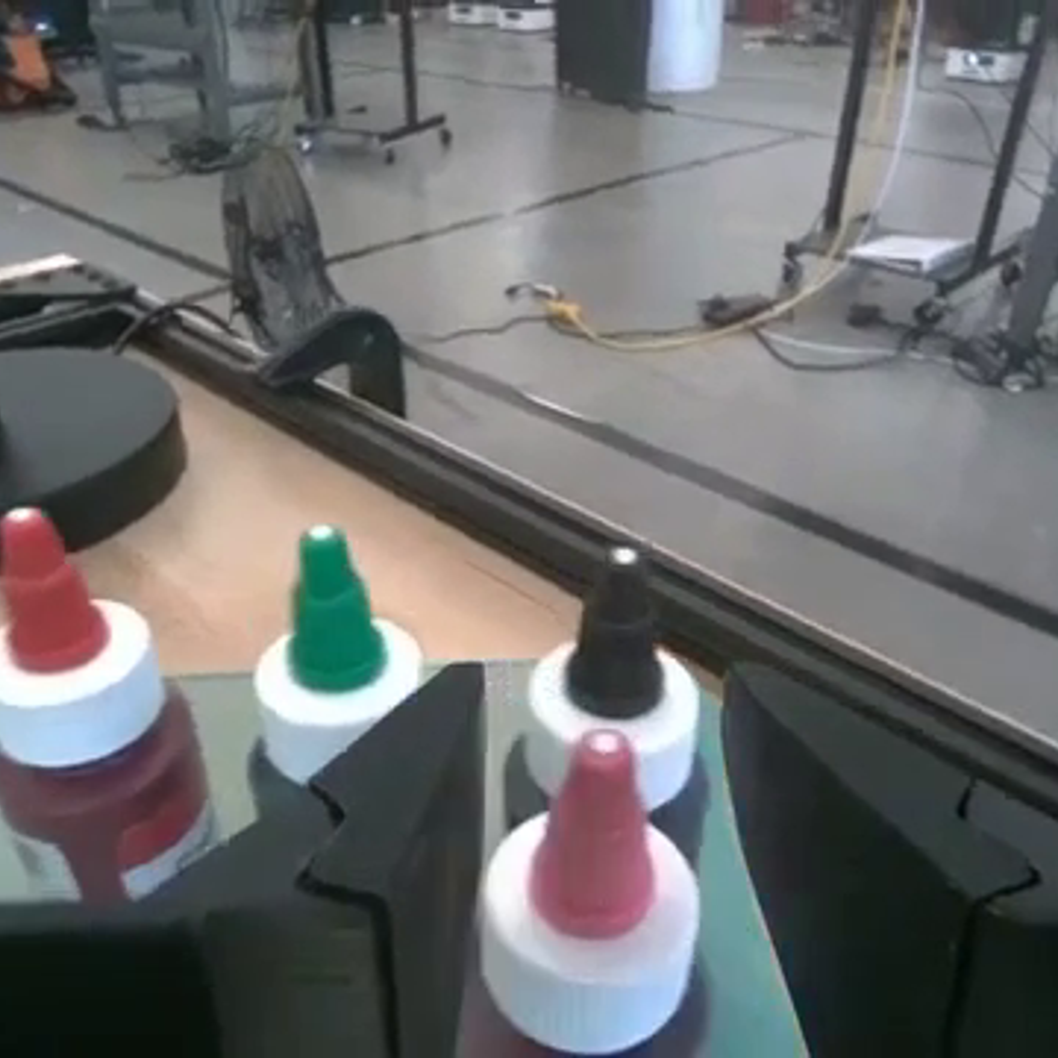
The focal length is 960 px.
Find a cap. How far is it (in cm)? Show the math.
Position in the image: (595, 797)
Opposite edges: (580, 935), (629, 744)
Apparent span = √((629 − 580)² + (935 − 744)²) = 197 px
Actual span ≈ 2.4 cm
Distance = focal length × actual span / apparent span = 960 × 2.4 / 197 = 11.7 cm
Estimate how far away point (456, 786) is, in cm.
8.2
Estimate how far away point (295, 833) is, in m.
0.066
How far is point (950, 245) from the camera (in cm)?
296.5
